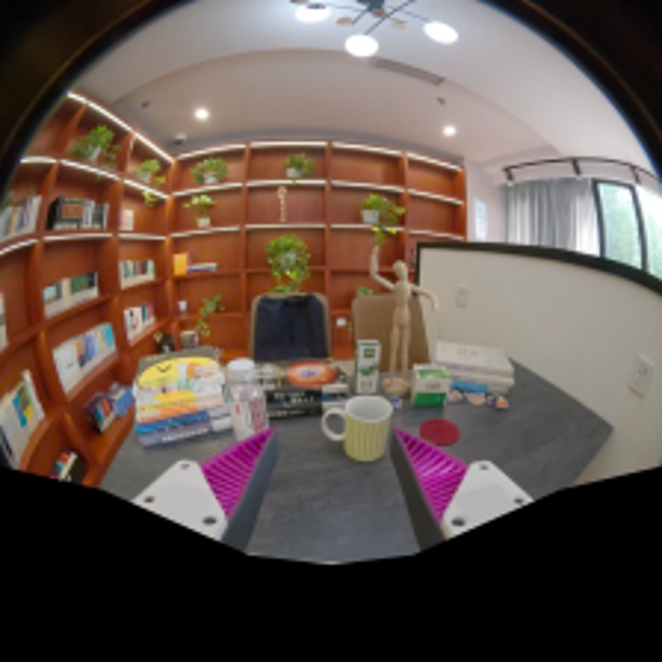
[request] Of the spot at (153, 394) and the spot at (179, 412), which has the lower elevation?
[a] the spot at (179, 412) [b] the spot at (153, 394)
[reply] a
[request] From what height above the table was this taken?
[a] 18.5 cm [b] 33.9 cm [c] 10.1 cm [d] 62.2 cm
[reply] b
